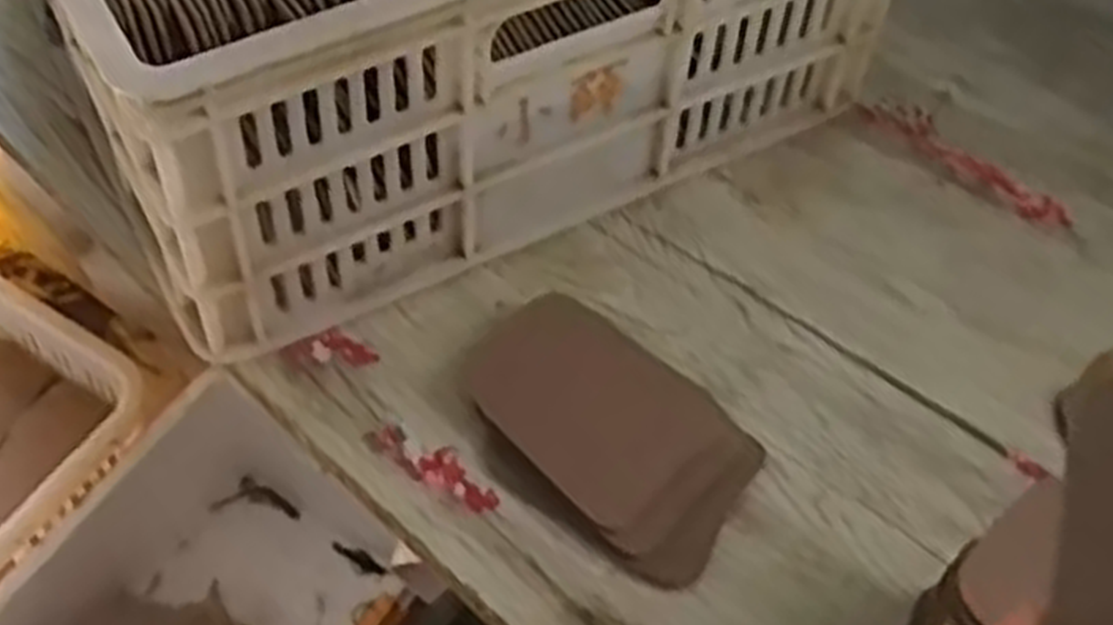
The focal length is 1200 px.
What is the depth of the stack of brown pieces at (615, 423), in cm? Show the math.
Endpoints: (494, 322), (718, 538)
True span ≈ 13.9 cm
Span in pixels = √((718 − 494)² + (538 − 322)²) = 311 px
Distance = focal length × true span / span in pixels = 1200 × 13.9 / 311 = 53.6 cm
